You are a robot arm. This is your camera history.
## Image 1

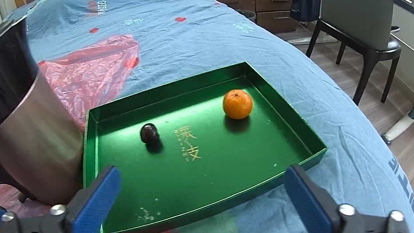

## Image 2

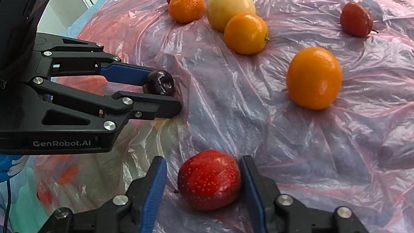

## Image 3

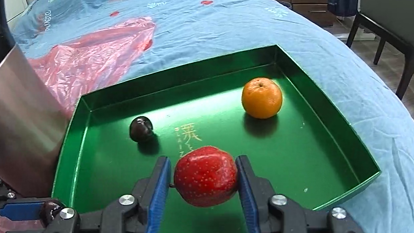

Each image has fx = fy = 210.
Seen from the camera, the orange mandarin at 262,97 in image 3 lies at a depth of 20.0 cm.
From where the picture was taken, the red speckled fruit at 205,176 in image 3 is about 9.6 cm away.
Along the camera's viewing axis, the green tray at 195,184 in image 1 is 24.1 cm out.
